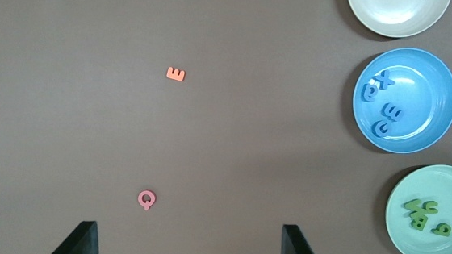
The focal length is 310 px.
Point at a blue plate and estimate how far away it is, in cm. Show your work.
Location: (405, 97)
Edge pixels: (367, 138), (442, 62)
Size in the image = √((442 - 367)² + (138 - 62)²) = 107 px
Physical size ≈ 19.5 cm
Distance = focal length × physical size / size in the image = 310 × 19.5 / 107 = 56.5 cm
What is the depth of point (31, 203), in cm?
61.9
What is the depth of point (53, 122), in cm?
60.8
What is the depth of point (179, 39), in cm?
59.9
